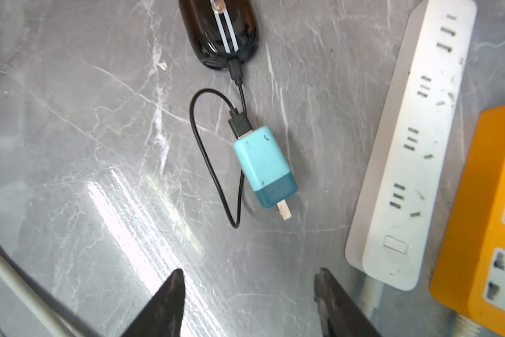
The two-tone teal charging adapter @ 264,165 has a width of 3 cm.
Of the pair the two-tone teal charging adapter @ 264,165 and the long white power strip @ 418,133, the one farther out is the long white power strip.
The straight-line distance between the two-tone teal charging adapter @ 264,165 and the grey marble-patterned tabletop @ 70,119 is 16 cm.
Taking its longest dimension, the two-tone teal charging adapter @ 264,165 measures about 7 cm.
